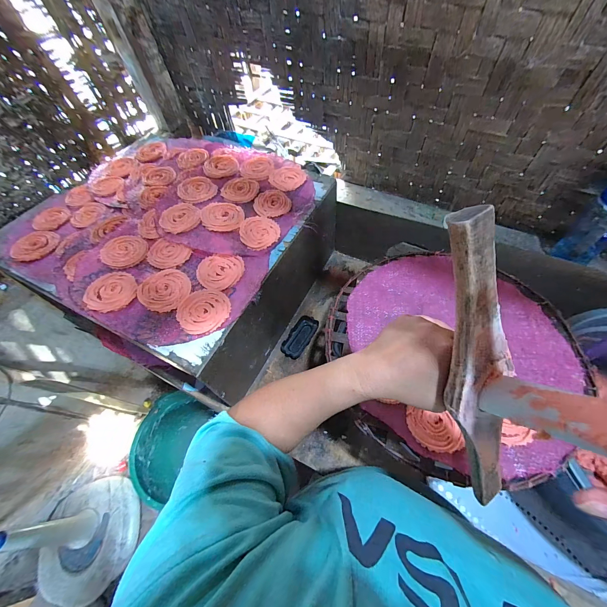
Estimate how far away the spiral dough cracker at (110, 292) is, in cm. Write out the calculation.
Endpoints: (84, 293), (136, 293)
Actual size ≈ 9.2 cm
Size in pixels = 136 − 84 = 52 px
Focal length ≈ 280 px
Distance = focal length × actual size / size in pixels = 280 × 9.2 / 52 = 49.5 cm
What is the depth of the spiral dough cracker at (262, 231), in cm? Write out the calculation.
Endpoints: (238, 233), (280, 233)
Actual size ≈ 8.4 cm
Size in pixels = 280 − 238 = 42 px
Distance = focal length × actual size / size in pixels = 280 × 8.4 / 42 = 56.0 cm
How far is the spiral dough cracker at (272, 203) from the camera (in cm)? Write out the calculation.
Endpoints: (253, 204), (292, 204)
Actual size ≈ 8.6 cm
Size in pixels = 292 − 253 = 39 px
Distance = focal length × actual size / size in pixels = 280 × 8.6 / 39 = 61.7 cm
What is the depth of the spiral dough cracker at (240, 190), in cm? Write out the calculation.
Endpoints: (220, 190), (259, 190)
Actual size ≈ 8.9 cm
Size in pixels = 259 − 220 = 39 px
Distance = focal length × actual size / size in pixels = 280 × 8.9 / 39 = 63.9 cm
